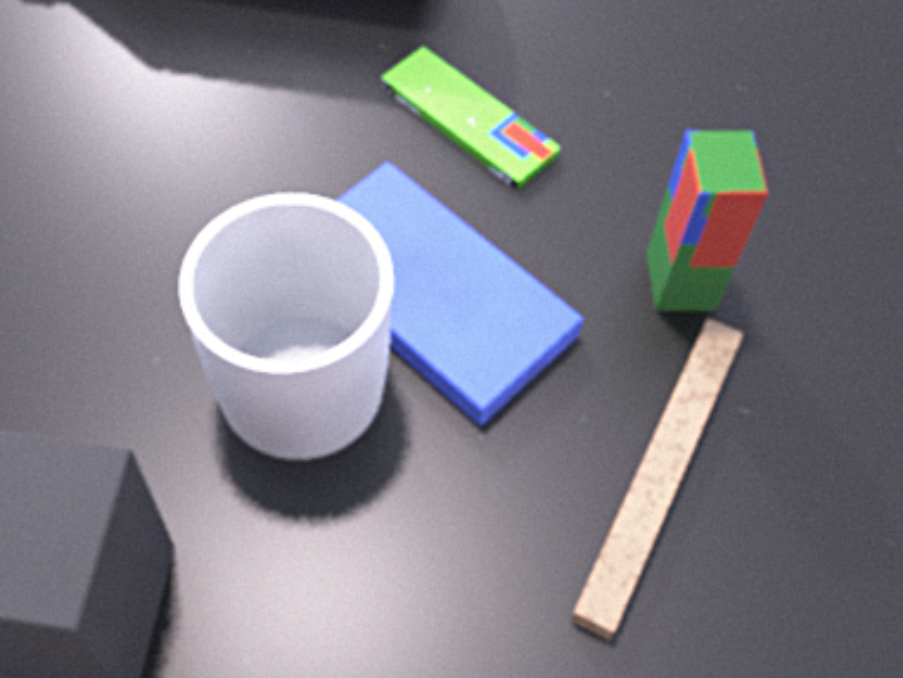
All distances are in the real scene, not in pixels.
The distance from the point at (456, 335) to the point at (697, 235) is 94 millimeters.
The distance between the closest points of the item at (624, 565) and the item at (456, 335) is 41 millimeters.
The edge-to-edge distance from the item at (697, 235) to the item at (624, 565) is 9 millimeters.
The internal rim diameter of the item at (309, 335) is 62 millimeters.
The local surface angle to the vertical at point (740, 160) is 90 deg.
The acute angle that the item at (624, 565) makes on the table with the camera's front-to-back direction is 22 deg.
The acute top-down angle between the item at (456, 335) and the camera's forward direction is 50 deg.
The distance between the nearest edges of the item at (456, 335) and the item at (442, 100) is 35 millimeters.
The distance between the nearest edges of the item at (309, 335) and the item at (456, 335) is 3 millimeters.
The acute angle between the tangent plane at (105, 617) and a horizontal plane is 90 deg.
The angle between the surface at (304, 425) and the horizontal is 87 deg.
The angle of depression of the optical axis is 60 deg.
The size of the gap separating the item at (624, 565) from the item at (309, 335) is 93 millimeters.
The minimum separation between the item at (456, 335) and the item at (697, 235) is 33 millimeters.
